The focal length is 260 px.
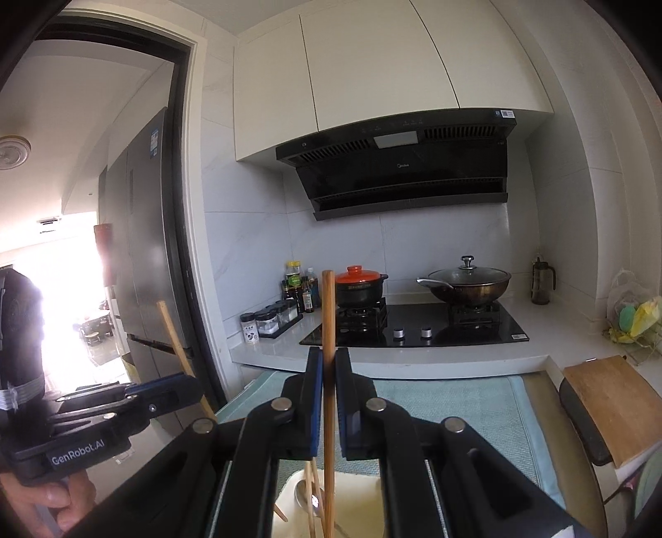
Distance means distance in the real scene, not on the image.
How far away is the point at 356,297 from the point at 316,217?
46.5 centimetres

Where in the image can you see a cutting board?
[612, 397]

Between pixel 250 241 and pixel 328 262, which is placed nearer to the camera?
pixel 250 241

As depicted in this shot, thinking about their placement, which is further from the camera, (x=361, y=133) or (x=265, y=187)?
(x=265, y=187)

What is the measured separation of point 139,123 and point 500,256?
188.0 centimetres

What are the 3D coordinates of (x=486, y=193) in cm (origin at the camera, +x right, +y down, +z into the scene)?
(65.9, -38.7, 85.1)

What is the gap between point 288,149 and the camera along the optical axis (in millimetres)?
841

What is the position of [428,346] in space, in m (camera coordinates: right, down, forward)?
(0.298, 0.177, 0.693)

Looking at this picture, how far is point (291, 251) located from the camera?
132.7cm

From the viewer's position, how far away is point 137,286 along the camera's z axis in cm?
100.3

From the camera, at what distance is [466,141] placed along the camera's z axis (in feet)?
2.411

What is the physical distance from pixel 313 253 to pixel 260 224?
327mm

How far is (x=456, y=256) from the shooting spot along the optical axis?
40.95 inches

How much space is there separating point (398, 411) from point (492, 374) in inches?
25.36

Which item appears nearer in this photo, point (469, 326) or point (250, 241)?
point (469, 326)

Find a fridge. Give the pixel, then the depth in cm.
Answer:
[141,248], 92.4 cm

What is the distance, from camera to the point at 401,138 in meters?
0.771

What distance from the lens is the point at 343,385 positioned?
0.089m

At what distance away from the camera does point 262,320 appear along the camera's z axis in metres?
0.933
